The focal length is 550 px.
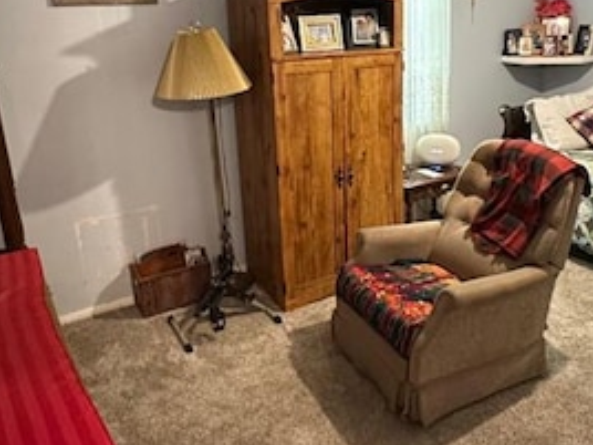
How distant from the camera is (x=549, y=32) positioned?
3924mm

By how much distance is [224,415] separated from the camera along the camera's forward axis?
233 cm

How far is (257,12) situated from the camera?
2.59 meters

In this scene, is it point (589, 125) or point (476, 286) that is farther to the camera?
point (589, 125)

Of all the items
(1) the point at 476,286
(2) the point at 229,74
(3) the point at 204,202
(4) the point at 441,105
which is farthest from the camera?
(4) the point at 441,105

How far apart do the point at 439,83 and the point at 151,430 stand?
2848mm

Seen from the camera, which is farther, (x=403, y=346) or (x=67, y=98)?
(x=67, y=98)

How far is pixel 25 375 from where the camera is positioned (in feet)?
4.51

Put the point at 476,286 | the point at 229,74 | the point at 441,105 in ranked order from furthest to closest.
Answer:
the point at 441,105
the point at 229,74
the point at 476,286

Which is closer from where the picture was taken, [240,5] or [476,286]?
[476,286]

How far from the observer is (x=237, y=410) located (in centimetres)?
234

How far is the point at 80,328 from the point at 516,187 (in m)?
2.26

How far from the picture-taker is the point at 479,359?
7.11 feet

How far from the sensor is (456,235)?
99.0 inches

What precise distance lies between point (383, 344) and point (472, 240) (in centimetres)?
63

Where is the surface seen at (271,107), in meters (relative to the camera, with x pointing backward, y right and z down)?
(-2.69, -0.11, -0.58)

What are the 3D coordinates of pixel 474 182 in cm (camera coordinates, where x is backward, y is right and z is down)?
(-256, 85, -20)

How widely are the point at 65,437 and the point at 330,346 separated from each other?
1.67 meters

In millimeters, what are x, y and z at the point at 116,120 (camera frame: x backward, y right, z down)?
(-2879, -914, -544)

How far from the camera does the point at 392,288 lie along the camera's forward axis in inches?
91.2

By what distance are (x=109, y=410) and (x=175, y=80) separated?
143 cm

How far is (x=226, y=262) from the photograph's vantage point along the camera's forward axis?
10.2ft

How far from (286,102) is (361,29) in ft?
2.15
